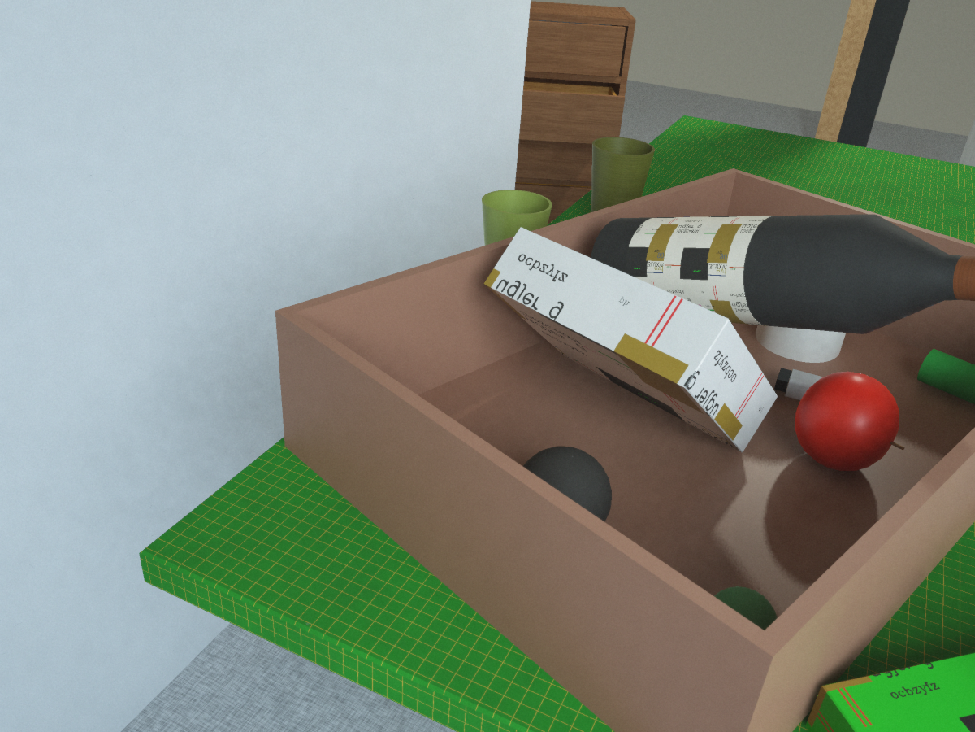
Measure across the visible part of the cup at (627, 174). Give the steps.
Physical span ≈ 6.8 cm
Opposite edges: (592, 174), (647, 175)
Span in pixels = sqrt((647 - 592)^2 + (175 - 174)^2) = 55 px
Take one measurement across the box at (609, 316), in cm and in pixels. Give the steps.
Physical span ≈ 24.8 cm
Opposite edges: (500, 257), (771, 405)
Span in pixels = sqrt((771 - 500)^2 + (405 - 257)^2) = 309 px
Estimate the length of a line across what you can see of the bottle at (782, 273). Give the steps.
Physical span ≈ 8.5 cm
Opposite edges: (782, 215), (782, 326)
Span in pixels = 326 - 215 = 111 px
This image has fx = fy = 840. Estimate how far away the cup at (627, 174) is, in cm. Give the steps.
Depth = focal length * physical span / span in pixels = 840 * 6.8 / 55 = 103.9 cm
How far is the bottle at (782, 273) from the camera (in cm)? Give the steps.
Depth = focal length * physical span / span in pixels = 840 * 8.5 / 111 = 64.3 cm
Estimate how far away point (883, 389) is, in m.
0.646
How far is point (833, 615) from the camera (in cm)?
41.5
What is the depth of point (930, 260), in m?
0.576
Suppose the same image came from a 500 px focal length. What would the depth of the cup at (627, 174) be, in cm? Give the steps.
Depth = focal length * physical span / span in pixels = 500 * 6.8 / 55 = 61.8 cm
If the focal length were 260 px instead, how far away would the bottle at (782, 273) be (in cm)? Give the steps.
Depth = focal length * physical span / span in pixels = 260 * 8.5 / 111 = 19.9 cm
